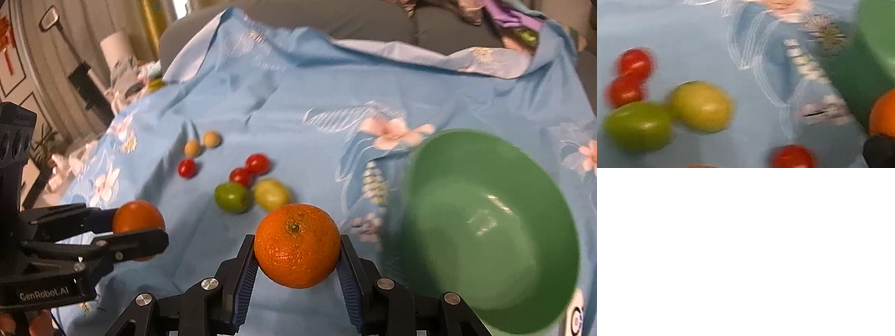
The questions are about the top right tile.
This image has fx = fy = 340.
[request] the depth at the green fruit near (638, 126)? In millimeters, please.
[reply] ~204 mm
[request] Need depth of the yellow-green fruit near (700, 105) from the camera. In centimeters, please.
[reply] ~22.7 cm
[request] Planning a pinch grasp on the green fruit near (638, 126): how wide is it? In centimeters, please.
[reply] ~4.5 cm
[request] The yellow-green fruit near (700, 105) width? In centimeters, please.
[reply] ~4.6 cm
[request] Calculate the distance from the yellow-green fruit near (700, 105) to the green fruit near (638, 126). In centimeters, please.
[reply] ~4.5 cm
